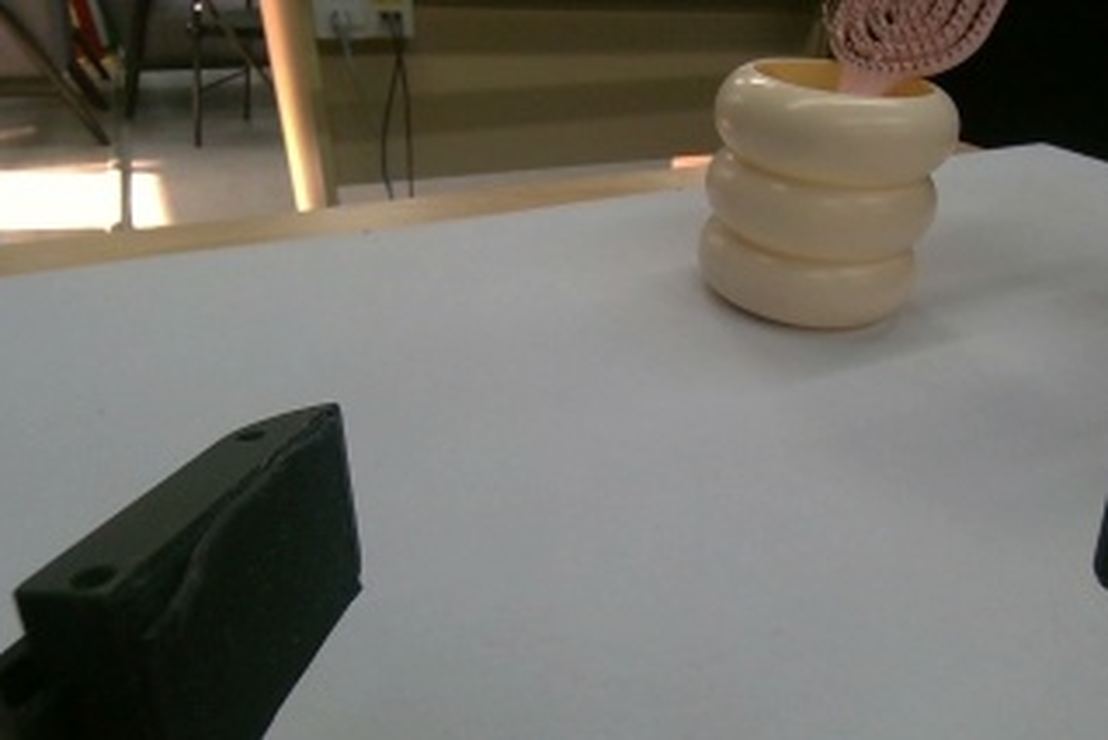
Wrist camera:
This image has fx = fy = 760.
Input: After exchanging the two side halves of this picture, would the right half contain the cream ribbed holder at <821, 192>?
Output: no
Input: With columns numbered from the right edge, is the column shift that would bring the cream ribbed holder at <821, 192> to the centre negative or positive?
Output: positive
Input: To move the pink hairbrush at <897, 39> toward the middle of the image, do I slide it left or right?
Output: left
